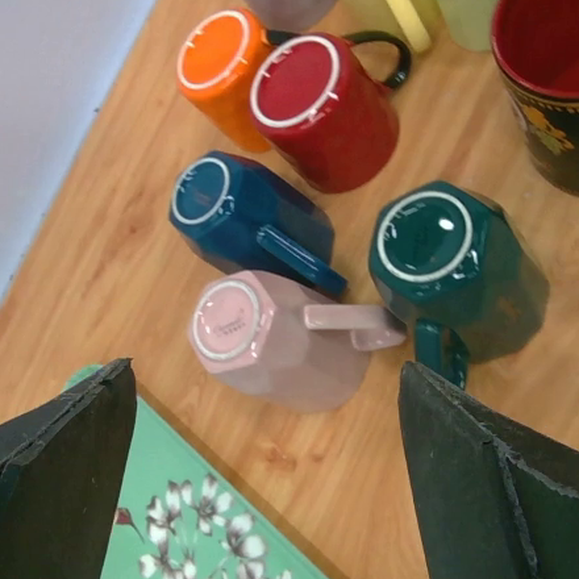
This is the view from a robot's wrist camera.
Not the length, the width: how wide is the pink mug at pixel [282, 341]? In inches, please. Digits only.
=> 2.8
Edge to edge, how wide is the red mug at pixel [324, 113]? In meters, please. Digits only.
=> 0.110
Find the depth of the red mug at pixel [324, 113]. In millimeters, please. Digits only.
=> 369
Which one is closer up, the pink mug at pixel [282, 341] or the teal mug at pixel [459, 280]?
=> teal mug
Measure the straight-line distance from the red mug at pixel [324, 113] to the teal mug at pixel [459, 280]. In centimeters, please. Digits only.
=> 16.3
